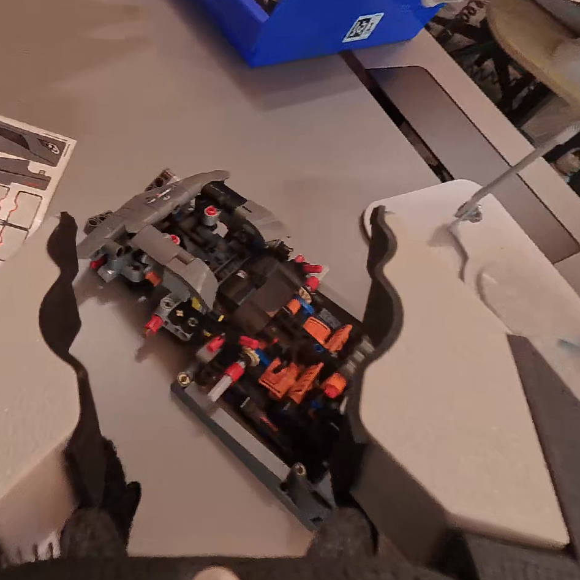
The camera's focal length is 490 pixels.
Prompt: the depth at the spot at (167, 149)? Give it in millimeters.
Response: about 338 millimeters

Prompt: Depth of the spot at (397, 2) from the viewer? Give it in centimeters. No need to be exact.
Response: about 48 centimeters

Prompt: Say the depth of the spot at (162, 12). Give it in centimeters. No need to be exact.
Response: about 41 centimeters

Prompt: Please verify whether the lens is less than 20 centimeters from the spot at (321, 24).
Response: no

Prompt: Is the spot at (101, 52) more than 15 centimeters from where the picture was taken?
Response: yes

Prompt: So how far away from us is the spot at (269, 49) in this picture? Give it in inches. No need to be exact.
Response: about 16 inches

